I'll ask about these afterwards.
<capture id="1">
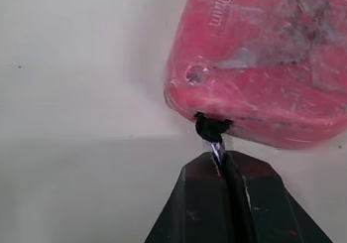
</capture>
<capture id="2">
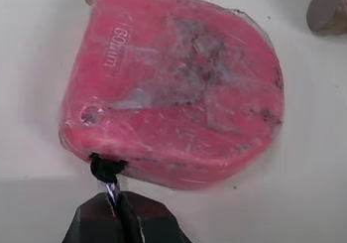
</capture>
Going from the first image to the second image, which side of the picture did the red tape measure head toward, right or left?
Left.
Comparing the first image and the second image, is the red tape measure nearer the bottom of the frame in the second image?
Yes.
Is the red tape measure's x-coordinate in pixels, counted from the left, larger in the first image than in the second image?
Yes.
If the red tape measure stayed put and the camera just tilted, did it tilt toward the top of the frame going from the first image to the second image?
Yes.
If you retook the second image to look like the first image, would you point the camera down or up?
Down.
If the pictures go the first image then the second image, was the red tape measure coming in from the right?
Yes.
